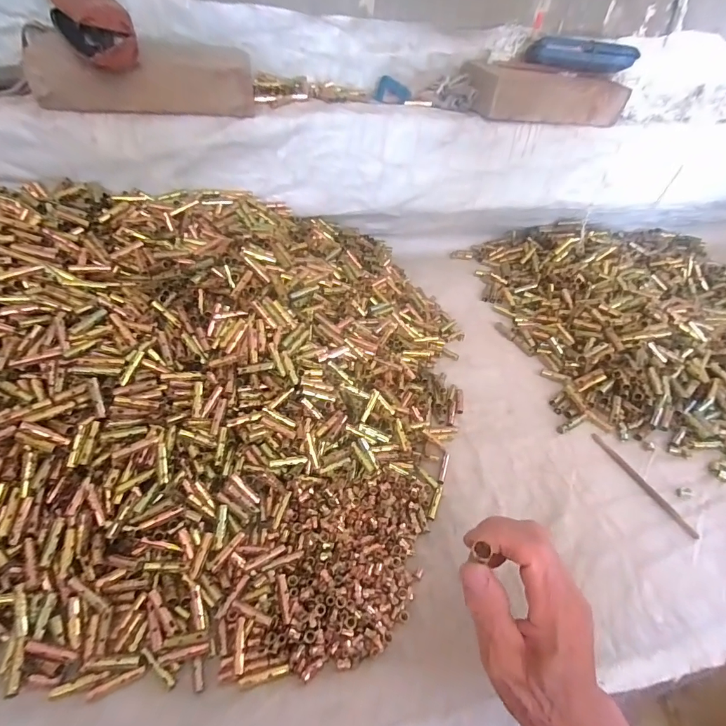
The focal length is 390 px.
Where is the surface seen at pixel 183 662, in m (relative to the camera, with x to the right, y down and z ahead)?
(-0.145, 0.242, 0.318)

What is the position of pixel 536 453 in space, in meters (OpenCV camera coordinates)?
(0.217, 0.113, 0.493)

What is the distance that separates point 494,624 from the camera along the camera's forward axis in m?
0.242

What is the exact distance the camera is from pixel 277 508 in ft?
1.338

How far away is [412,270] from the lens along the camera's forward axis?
0.763 metres

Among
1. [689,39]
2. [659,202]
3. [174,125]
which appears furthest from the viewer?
[659,202]

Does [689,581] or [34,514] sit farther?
[689,581]

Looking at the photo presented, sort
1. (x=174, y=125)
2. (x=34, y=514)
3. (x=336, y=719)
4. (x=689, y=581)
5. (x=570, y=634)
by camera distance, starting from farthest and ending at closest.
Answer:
1. (x=174, y=125)
2. (x=689, y=581)
3. (x=34, y=514)
4. (x=336, y=719)
5. (x=570, y=634)

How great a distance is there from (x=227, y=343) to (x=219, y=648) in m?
0.281

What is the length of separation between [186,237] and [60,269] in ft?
0.443

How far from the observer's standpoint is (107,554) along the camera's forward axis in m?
0.345

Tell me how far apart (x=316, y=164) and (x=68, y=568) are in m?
0.541

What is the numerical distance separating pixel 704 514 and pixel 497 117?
22.34 inches

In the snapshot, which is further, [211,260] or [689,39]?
[689,39]

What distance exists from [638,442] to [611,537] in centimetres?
15.1

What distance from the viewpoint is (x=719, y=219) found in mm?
850

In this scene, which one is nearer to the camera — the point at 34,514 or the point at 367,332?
the point at 34,514

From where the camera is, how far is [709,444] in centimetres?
51.0

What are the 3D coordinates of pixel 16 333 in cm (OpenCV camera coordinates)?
(-32.6, -2.8, 37.2)

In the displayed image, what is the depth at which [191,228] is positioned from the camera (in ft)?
1.606

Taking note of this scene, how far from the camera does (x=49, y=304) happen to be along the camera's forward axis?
391 mm

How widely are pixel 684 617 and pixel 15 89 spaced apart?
909 millimetres

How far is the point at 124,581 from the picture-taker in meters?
0.344
